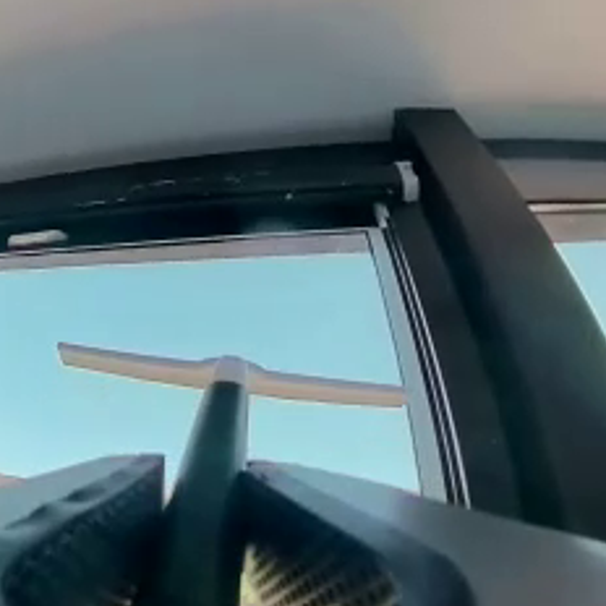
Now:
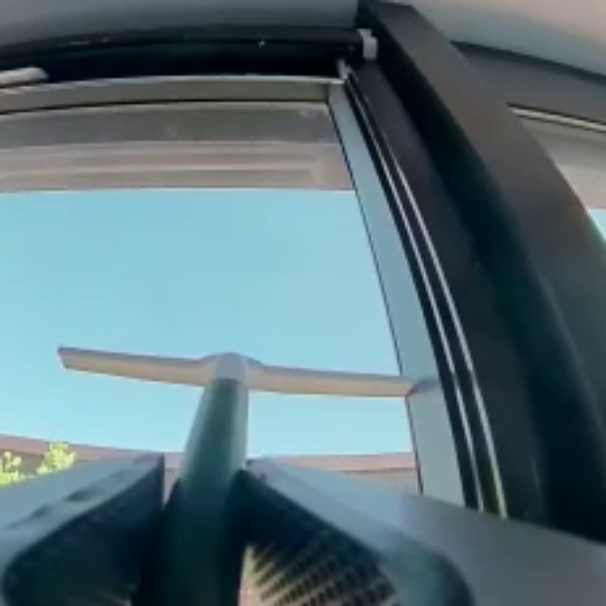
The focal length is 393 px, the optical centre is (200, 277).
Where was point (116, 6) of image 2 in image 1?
[133, 139]
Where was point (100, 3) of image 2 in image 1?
[117, 138]
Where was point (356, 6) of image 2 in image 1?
[393, 119]
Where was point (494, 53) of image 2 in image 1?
[548, 147]
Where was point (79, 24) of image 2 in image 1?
[99, 158]
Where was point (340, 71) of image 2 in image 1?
[379, 217]
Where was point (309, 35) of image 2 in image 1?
[339, 175]
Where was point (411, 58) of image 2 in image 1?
[456, 204]
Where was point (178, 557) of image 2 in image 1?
on the gripper
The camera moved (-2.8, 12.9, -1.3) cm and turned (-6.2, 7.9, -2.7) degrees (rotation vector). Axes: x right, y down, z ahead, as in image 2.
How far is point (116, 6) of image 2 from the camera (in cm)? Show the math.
Same point in image 1: (133, 139)
Lens distortion: too large to triangulate
Estimated depth ≈ 46.0 cm
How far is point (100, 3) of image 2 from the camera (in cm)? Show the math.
Same point in image 1: (117, 138)
Lens distortion: too large to triangulate
Estimated depth ≈ 45.7 cm
